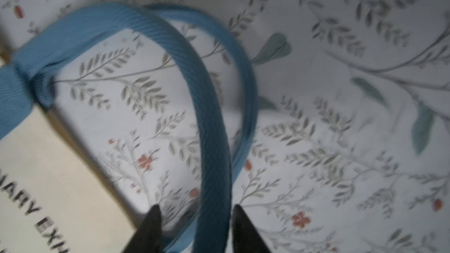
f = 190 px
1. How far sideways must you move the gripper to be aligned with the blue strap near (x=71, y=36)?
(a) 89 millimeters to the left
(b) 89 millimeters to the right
(a) 89 millimeters to the left
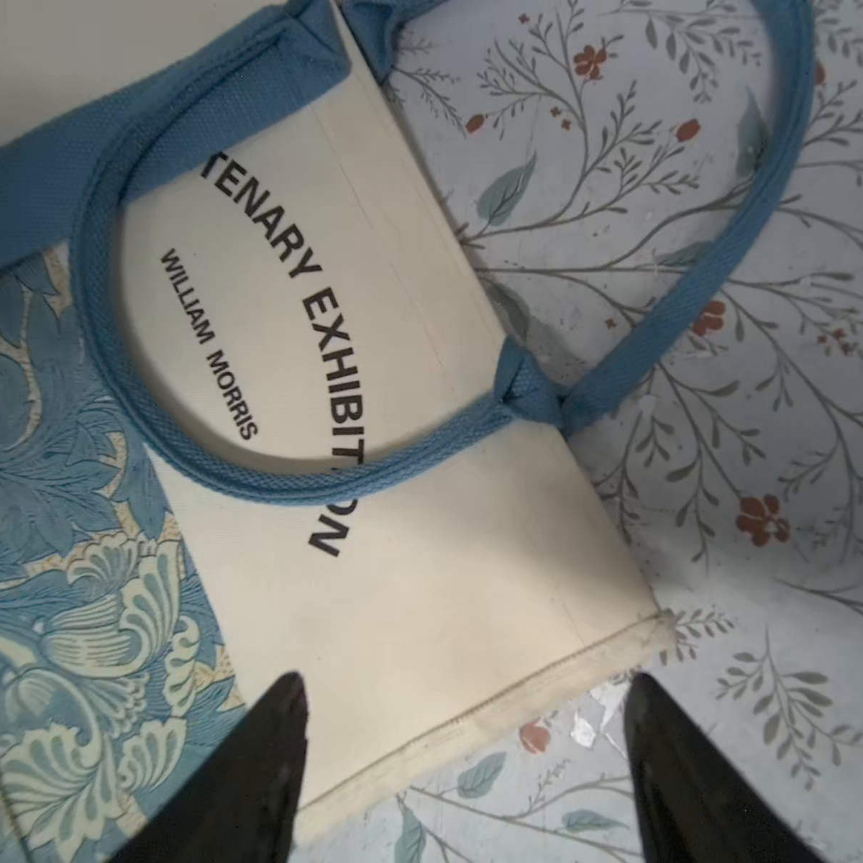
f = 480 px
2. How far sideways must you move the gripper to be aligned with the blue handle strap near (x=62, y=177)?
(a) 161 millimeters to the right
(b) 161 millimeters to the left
(b) 161 millimeters to the left
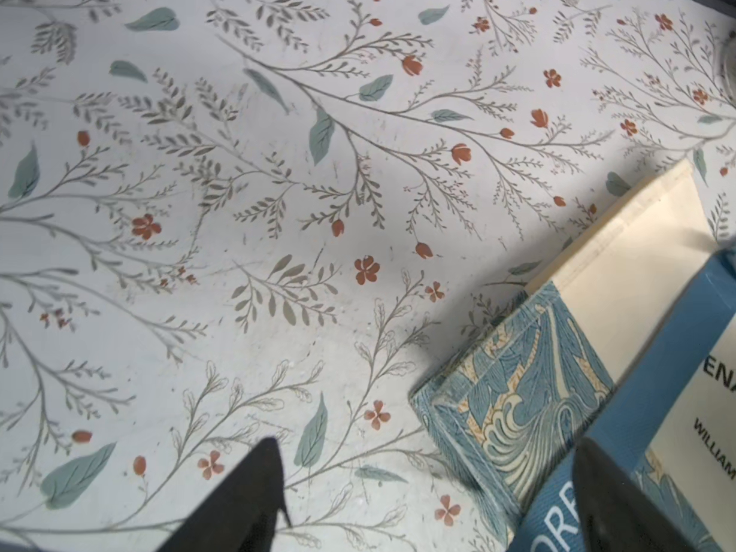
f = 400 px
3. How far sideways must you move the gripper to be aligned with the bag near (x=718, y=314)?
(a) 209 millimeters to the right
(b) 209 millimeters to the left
(a) 209 millimeters to the right
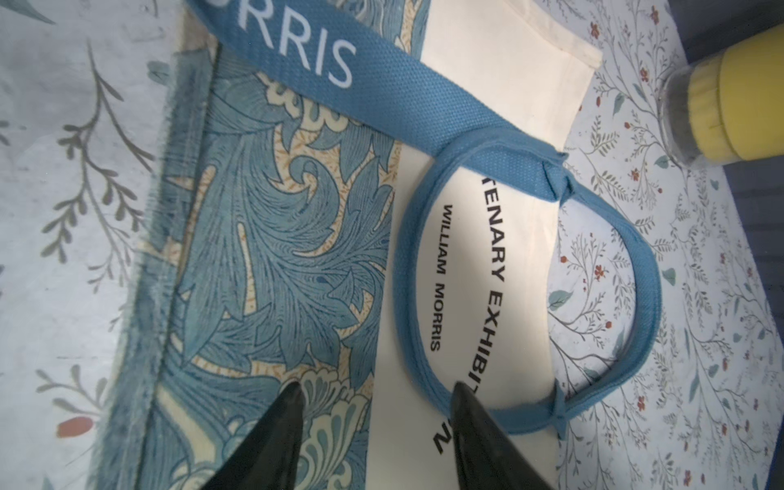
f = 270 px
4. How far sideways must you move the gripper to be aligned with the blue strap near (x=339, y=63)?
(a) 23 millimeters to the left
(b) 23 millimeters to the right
(a) 23 millimeters to the left
